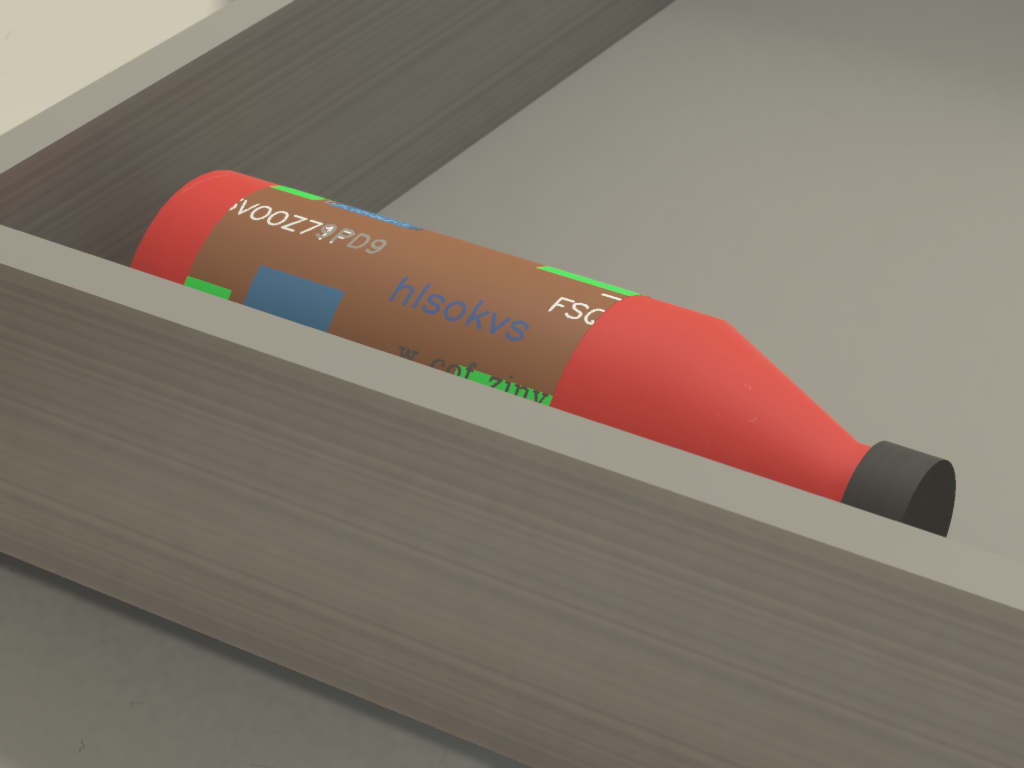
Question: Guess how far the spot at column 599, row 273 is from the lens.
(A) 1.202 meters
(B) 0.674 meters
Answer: (B) 0.674 meters

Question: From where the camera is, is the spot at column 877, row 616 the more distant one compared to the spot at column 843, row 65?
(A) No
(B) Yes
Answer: (A) No

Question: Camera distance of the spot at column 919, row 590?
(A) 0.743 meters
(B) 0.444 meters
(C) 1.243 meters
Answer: (B) 0.444 meters

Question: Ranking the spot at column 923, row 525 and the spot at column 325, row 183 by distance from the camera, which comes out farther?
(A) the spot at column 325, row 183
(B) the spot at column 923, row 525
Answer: (A) the spot at column 325, row 183

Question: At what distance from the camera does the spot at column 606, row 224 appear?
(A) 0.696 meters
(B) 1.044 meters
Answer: (A) 0.696 meters

